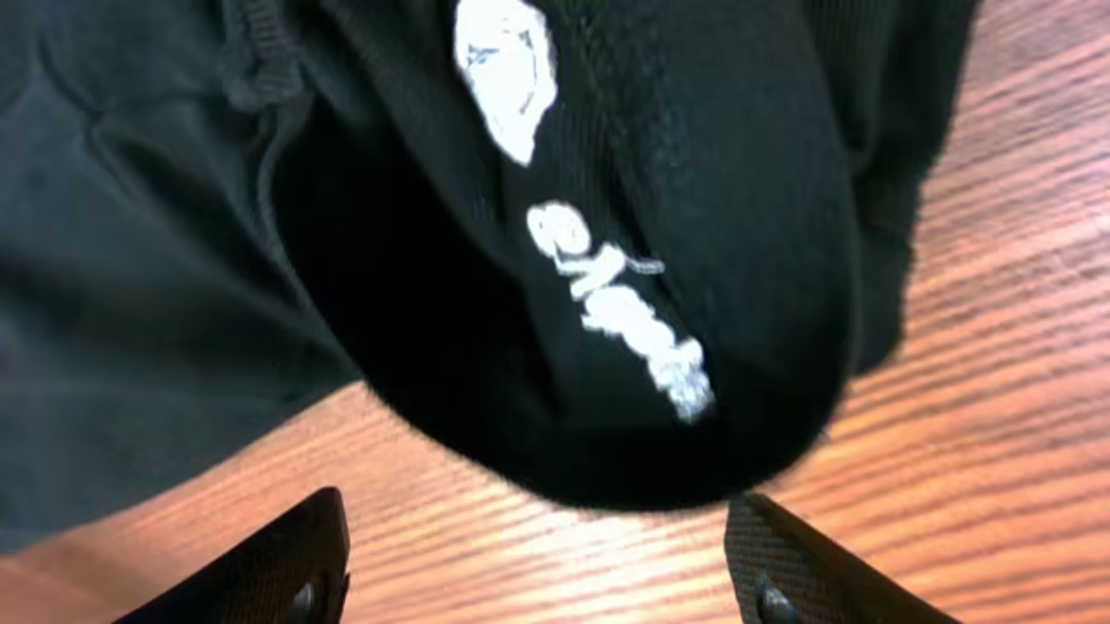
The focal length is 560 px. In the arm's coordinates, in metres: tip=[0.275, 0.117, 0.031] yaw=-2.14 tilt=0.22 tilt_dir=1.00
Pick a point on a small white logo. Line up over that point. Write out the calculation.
Small white logo: pixel (618, 314)
Where the gripper would land: (591, 382)
Offset right in the image ≈ 0.007 m
Offset up in the image ≈ 0.027 m
Image right, in the arm's axes = (cos(yaw), sin(yaw)) = (cos(-2.14), sin(-2.14)) = (-0.539, -0.842)
Image up, in the arm's axes = (-sin(yaw), cos(yaw)) = (0.842, -0.539)
Move = offset right × image right + offset up × image up = 0.007 × (-0.539, -0.842) + 0.027 × (0.842, -0.539) = (0.019, -0.020) m
Goal = tip + move = (0.275, 0.117) + (0.019, -0.020) = (0.294, 0.097) m
Length of the move = √(0.019² + (-0.020)²) = 0.028 m
Lined up already (within 0.02 m)? 0.028 ≥ 0.02, so no
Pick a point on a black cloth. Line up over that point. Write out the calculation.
Black cloth: pixel (741, 170)
Where the gripper would land: (591, 382)
Offset right in the image ≈ 0.025 m
Offset up in the image ≈ 0.054 m
Image right, in the arm's axes = (cos(yaw), sin(yaw)) = (cos(-2.14), sin(-2.14)) = (-0.539, -0.842)
Image up, in the arm's axes = (-sin(yaw), cos(yaw)) = (0.842, -0.539)
Move = offset right × image right + offset up × image up = 0.025 × (-0.539, -0.842) + 0.054 × (0.842, -0.539) = (0.032, -0.050) m
Goal = tip + move = (0.275, 0.117) + (0.032, -0.050) = (0.307, 0.067) m
Length of the move = √(0.032² + (-0.050)²) = 0.059 m
Lined up already (within 0.02 m)? 0.059 ≥ 0.02, so no
